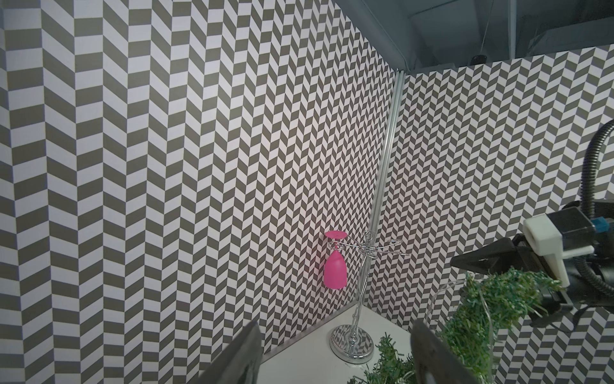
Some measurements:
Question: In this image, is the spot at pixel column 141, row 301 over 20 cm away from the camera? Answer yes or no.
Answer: Yes.

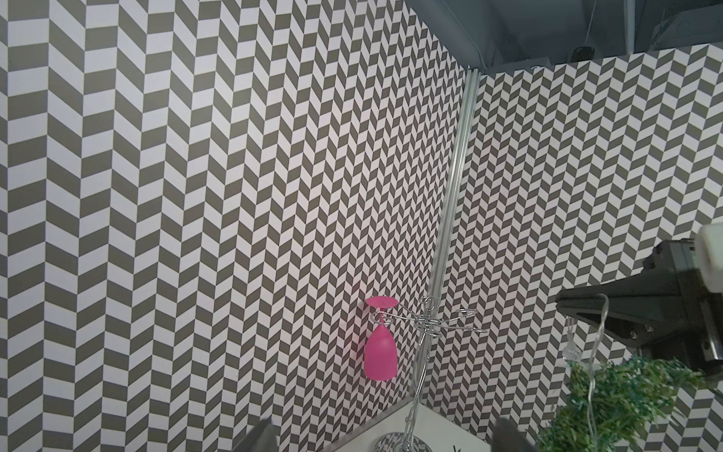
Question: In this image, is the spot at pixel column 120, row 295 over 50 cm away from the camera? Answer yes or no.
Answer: No.

